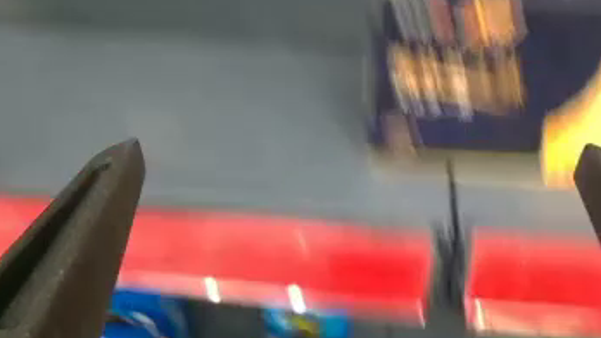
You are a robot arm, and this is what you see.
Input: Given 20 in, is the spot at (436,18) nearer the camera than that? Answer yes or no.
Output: yes
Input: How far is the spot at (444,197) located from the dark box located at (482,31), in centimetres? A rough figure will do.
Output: about 8 cm
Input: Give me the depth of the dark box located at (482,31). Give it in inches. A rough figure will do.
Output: about 9 in
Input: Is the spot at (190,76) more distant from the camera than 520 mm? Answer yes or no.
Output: no
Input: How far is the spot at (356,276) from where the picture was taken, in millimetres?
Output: about 272 mm
